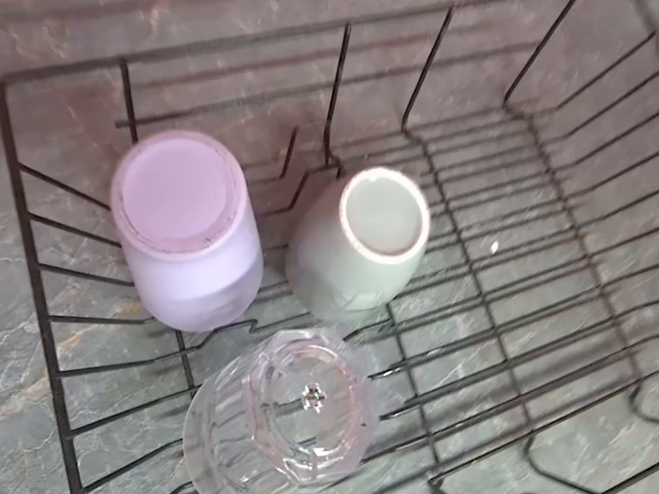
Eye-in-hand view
**Question:** If the image were rotated 90 degrees counterclockwise, would the lilac tumbler be below or above the mug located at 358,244?
**Answer:** below

**Question:** Imagine a barrier running down the left edge of the frame. Which would be nearer to it sideways, the lilac tumbler or the mug?
**Answer:** the lilac tumbler

**Question:** Where should a highlight box go to cover the rack located at 594,363, right or left?
**Answer:** right

